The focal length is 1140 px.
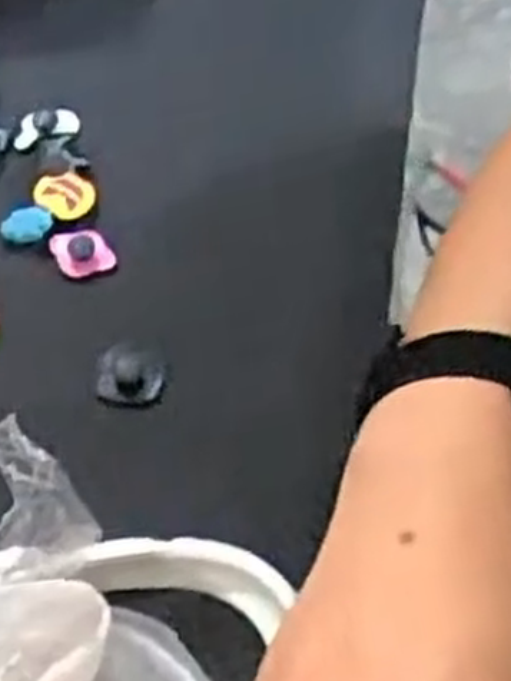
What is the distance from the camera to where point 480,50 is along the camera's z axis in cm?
156.6

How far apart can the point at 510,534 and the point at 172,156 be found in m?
0.274

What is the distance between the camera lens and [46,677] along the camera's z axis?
284 millimetres

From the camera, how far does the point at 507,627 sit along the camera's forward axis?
0.966ft

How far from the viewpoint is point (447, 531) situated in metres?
0.313

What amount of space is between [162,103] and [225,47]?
0.141ft

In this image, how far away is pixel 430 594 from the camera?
300mm

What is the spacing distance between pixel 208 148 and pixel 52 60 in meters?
0.087

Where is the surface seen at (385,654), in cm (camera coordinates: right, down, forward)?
(3.3, 8.0, 29.1)

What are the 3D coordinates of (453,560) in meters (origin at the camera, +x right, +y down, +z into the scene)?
(0.052, 0.058, 0.306)

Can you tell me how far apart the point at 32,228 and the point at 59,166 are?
0.118ft

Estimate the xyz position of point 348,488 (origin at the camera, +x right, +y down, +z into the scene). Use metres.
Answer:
(0.027, 0.044, 0.343)

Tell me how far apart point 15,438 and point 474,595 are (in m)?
0.131

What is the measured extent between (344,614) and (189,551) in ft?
0.216

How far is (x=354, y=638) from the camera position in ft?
0.980

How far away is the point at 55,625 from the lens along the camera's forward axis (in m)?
0.296

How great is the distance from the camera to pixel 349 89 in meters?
0.554

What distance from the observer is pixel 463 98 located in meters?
1.563
